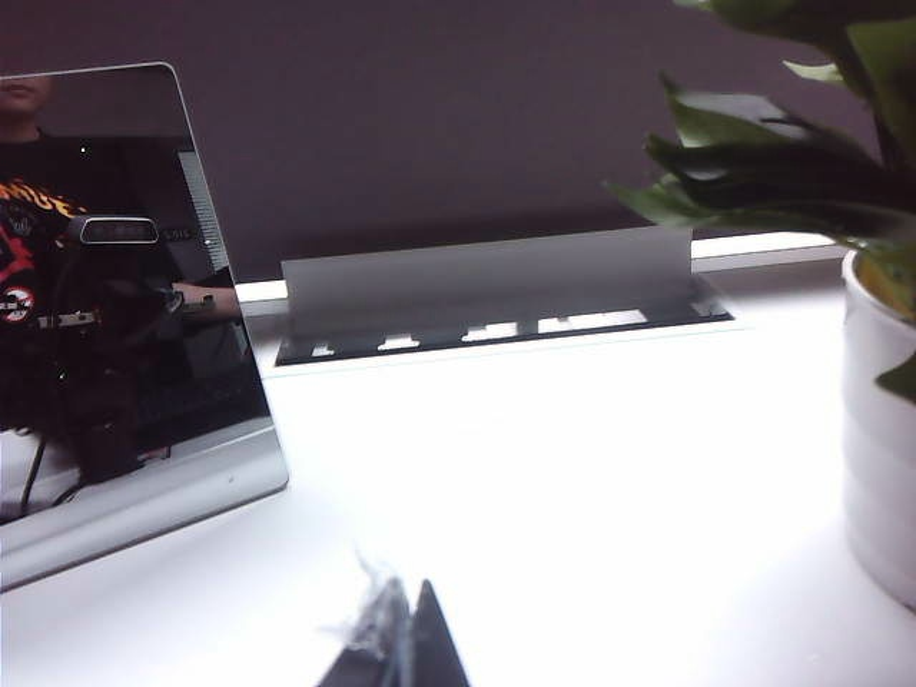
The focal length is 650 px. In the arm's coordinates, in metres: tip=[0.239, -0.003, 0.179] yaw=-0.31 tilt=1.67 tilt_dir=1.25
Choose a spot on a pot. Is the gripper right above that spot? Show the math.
Pot: at (882, 428)
Going straight down, the gripper lands: below the picture
Offset right in the picture ≈ 0.161 m
Offset up in the picture ≈ 0.147 m
Picture right, in the arm's axes = (cos(yaw), sin(yaw)) = (cos(-0.31), sin(-0.31)) = (0.952, -0.305)
Picture up, in the arm's axes = (-sin(yaw), cos(yaw)) = (0.305, 0.952)
Move = offset right * picture right + offset up * picture up = 0.161 * (0.952, -0.305) + 0.147 * (0.305, 0.952) = (0.198, 0.091) m
Target = tip + move = (0.239, -0.003) + (0.198, 0.091) = (0.437, 0.088) m
Distance to move = sqrt(0.198^2 + 0.091^2) = 0.218 m
Lined up (within 0.02 m)? 0.218 >= 0.02, so no
